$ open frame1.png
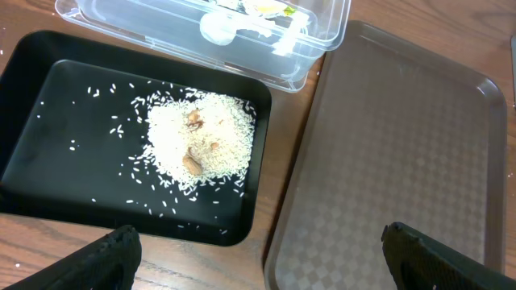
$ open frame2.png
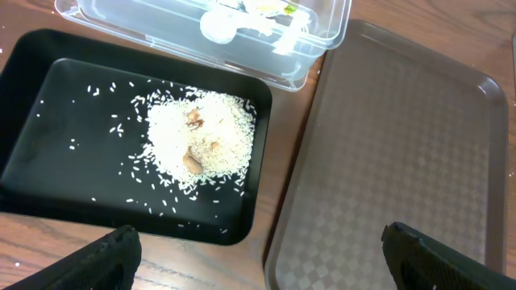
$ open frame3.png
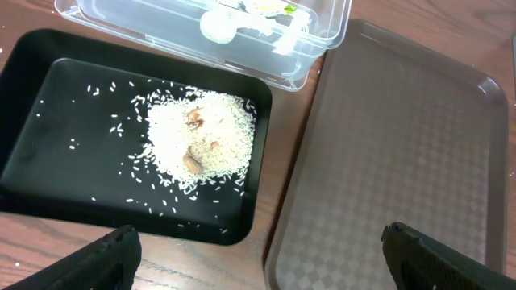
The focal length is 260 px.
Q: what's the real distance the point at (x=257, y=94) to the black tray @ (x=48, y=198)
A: Around 25.4 centimetres
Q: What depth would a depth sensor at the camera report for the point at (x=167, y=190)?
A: Around 29.3 centimetres
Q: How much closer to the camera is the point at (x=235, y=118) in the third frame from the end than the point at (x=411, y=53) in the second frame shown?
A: 8.0 centimetres
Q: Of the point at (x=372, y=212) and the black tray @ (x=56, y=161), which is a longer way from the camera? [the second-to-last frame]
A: The point at (x=372, y=212)
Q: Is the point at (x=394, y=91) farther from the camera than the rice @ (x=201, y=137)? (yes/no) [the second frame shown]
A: Yes
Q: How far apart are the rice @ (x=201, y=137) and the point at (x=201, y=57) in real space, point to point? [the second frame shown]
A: Around 11.0 centimetres
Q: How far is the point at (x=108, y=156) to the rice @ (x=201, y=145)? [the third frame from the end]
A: Around 10.4 centimetres
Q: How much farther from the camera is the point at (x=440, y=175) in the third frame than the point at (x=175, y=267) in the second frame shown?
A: 8.6 centimetres
